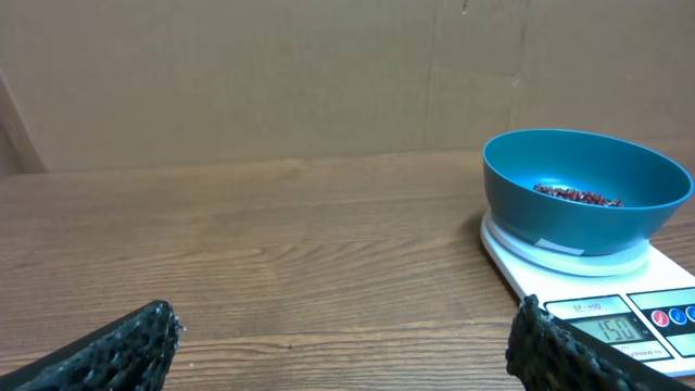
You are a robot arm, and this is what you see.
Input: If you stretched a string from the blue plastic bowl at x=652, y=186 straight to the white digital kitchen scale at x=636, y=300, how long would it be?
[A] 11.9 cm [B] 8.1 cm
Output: [A] 11.9 cm
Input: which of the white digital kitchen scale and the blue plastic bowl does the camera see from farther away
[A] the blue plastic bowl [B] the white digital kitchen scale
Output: [A] the blue plastic bowl
